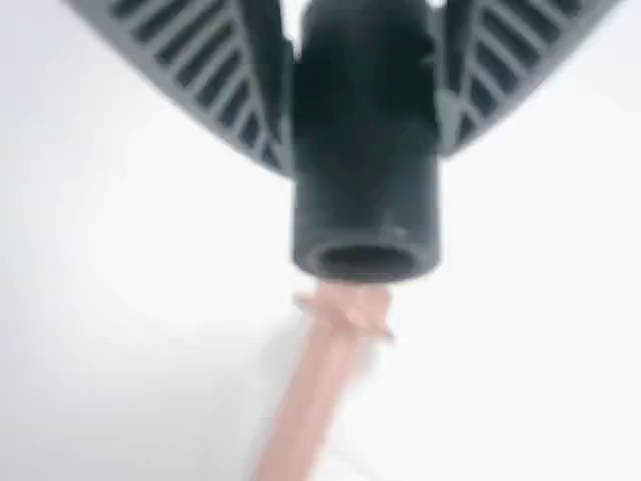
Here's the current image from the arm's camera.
(1) What's the range from the camera to the point at <111, 448>? (Unit: inches)
Solution: Estimated at 8.4 inches.
(2) What's the range from the camera to the point at <67, 342>? (Unit: inches)
Solution: Estimated at 8.0 inches.
(3) What's the range from the camera to the point at <147, 428>? (Unit: inches)
Solution: Estimated at 8.3 inches.
(4) What's the range from the camera to the point at <5, 304>? (Unit: inches)
Solution: Estimated at 7.9 inches.
(5) What's the range from the camera to the point at <406, 463>? (Unit: inches)
Solution: Estimated at 8.4 inches.
